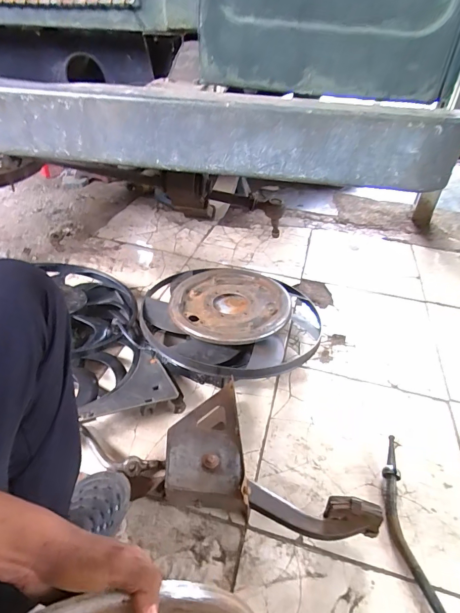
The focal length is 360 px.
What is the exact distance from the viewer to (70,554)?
0.299m

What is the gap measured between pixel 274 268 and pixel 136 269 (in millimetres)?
464

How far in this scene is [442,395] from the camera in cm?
82.6

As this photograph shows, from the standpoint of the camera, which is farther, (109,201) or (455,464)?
(109,201)

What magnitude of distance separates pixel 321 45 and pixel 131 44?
16.65 inches

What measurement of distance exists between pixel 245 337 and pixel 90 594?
0.541 m

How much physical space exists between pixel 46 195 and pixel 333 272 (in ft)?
4.031

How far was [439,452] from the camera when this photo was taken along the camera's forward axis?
2.363ft

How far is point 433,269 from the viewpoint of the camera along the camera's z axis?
3.933ft

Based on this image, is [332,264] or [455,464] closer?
[455,464]

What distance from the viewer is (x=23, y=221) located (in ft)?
4.366

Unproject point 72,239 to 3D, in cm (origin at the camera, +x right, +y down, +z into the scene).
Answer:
(-55.7, -23.7, 126.8)

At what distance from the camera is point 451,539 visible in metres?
0.602

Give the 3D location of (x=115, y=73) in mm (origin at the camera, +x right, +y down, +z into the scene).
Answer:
(-245, -499, 769)

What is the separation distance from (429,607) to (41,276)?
72.2 cm

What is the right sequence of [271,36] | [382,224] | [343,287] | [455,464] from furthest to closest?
[382,224] → [343,287] → [455,464] → [271,36]

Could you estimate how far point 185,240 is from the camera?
1.348 m

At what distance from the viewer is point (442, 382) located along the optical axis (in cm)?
85.6

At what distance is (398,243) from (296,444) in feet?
3.005

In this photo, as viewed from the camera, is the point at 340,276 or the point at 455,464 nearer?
the point at 455,464

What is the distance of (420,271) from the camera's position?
1197 mm

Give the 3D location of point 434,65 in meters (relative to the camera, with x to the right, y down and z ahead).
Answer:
(0.265, -0.313, 0.464)

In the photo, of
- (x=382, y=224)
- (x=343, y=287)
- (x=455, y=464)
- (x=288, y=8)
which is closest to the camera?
(x=288, y=8)
